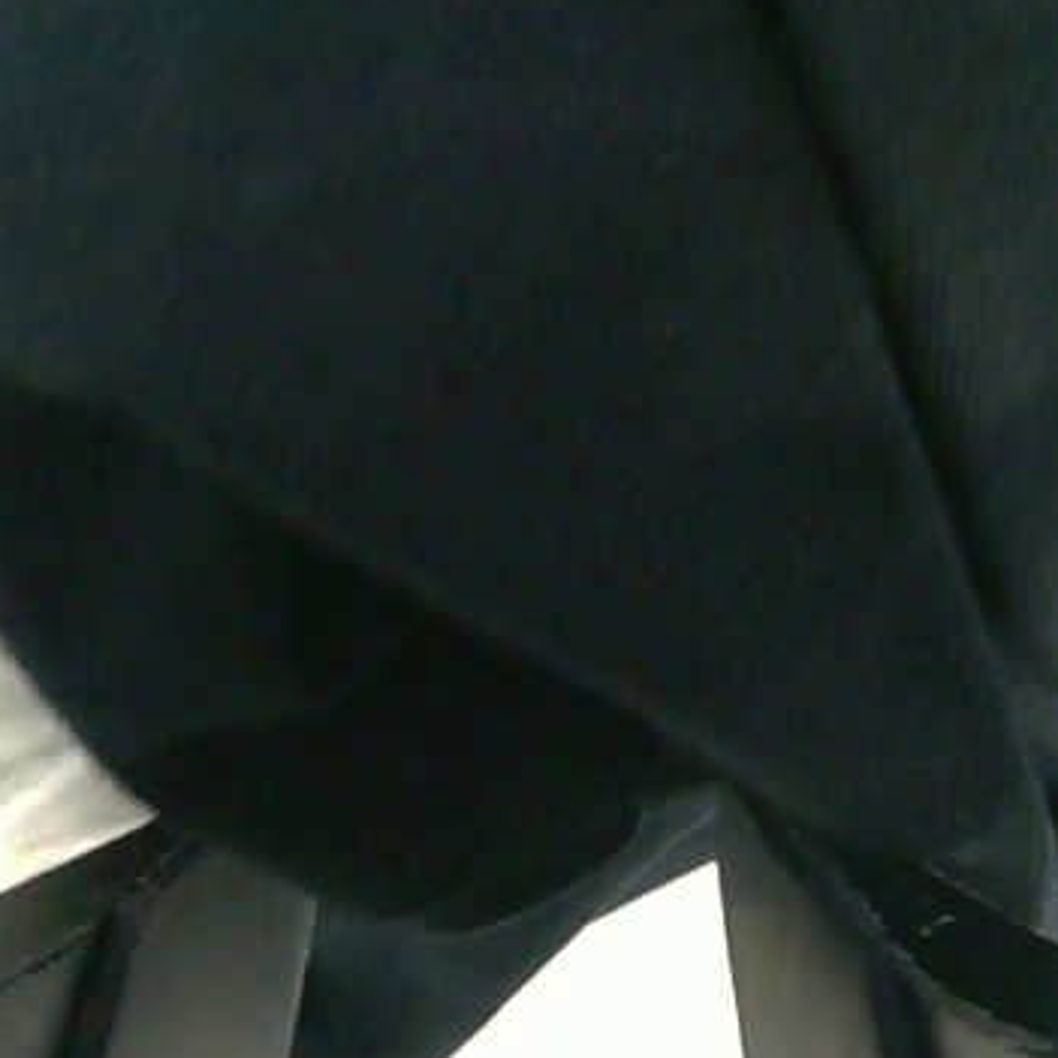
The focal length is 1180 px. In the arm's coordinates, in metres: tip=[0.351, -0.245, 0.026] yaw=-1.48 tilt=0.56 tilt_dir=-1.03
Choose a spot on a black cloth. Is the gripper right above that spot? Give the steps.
Black cloth: pixel (902, 363)
Going straight down, the gripper lands at: (518, 759)
Error right in the picture ≈ 0.032 m
Error up in the picture ≈ 0.055 m
Picture right, in the arm's axes = (cos(yaw), sin(yaw)) = (cos(-1.48), sin(-1.48)) = (0.091, -0.996)
Picture up, in the arm's axes = (-sin(yaw), cos(yaw)) = (0.996, 0.091)
Move = error right × picture right + error up × picture up = 0.032 × (0.091, -0.996) + 0.055 × (0.996, 0.091) = (0.058, -0.027) m
Target = tip + move = (0.351, -0.245) + (0.058, -0.027) = (0.409, -0.272) m
Distance to move = √(0.058² + (-0.027)²) = 0.064 m
Lined up (within 0.02 m)? 0.064 ≥ 0.02, so no
